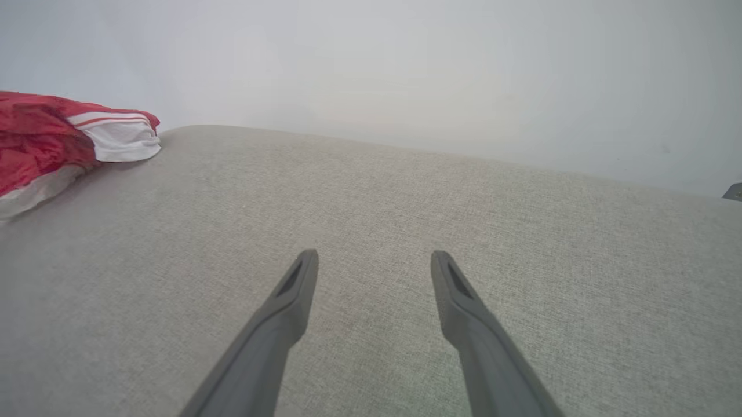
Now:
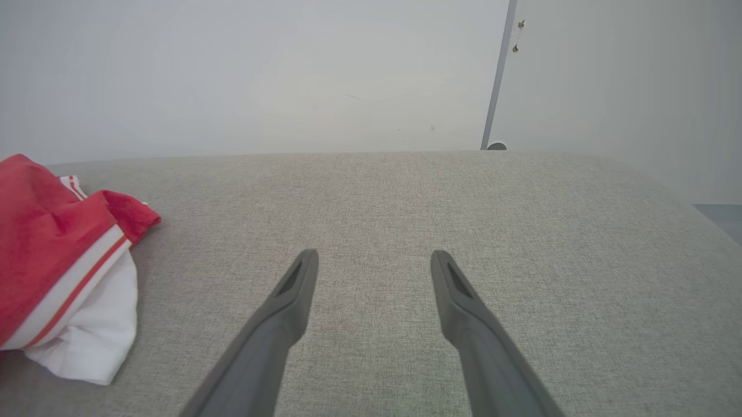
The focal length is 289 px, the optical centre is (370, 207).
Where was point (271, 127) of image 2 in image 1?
[446, 117]
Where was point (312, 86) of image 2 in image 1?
[512, 76]
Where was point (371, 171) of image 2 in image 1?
[624, 217]
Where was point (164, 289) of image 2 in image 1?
[382, 337]
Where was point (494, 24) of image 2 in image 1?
out of view
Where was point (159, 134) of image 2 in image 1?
[330, 109]
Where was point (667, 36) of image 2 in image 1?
out of view
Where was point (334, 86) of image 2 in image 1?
[542, 78]
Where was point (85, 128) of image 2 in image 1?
[268, 94]
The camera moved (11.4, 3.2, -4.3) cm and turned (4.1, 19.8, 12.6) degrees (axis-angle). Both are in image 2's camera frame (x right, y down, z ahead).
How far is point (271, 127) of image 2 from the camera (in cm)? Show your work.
Match in image 1: (446, 117)
Lens distortion: small
With the camera's turn undone = (446, 117) rotated by (-4.1, -19.8, -12.6) degrees = (326, 138)
Parallax in x = 326 - 271 = 55 px
Pixels from centre = 326 - 370 = -44 px
Depth = (focal length * move right - pixels from centre * move ahead) / parallax = (289 * 11.4 - (-44) * (-4.3)) / 55 = (3294.6 - 189.2) / 55 = 3105.4 / 55 = 56.5 cm
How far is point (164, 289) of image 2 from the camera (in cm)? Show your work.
Match in image 1: (382, 337)
Lens distortion: small
With the camera's turn undone = (382, 337) rotated by (-4.1, -19.8, -12.6) degrees = (312, 372)
Parallax in x = 312 - 164 = 148 px
Pixels from centre = 312 - 370 = -58 px
Depth = (focal length * move right - pixels from centre * move ahead) / parallax = (289 * 11.4 - (-58) * (-4.3)) / 148 = (3294.6 - 249.4) / 148 = 3045.2 / 148 = 20.6 cm
